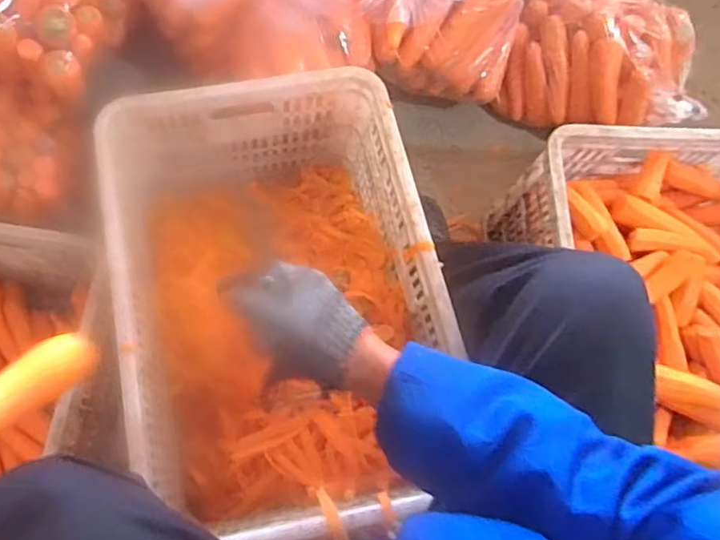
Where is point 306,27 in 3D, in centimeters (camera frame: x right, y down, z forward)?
(-8.6, -37.5, 86.7)

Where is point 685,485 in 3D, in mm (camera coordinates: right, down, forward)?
(208, 140, 396)

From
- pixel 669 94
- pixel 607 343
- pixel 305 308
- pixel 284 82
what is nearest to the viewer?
pixel 305 308

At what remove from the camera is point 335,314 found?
471 mm

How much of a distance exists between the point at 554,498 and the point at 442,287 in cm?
35.6

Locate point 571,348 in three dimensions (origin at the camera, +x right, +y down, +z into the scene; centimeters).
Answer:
(19.2, 7.2, 55.0)

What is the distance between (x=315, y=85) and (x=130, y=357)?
18.14 inches

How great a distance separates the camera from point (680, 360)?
87.4cm

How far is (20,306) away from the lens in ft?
2.879

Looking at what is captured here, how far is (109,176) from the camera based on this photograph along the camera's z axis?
76.3cm

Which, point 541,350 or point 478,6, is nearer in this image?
point 541,350

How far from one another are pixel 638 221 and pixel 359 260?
1.365ft

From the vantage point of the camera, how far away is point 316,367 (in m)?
0.469

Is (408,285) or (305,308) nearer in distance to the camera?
(305,308)

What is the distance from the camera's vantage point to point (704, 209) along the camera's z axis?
97.9cm

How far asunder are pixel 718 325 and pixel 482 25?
1.927 feet

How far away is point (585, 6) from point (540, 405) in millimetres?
882

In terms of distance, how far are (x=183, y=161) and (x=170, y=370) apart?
32.7cm

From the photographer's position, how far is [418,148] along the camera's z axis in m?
1.188

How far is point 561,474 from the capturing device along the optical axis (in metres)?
0.414

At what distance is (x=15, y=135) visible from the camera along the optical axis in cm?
80.0

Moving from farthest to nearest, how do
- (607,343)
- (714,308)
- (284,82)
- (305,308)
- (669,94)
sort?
(669,94) > (714,308) > (284,82) > (607,343) > (305,308)
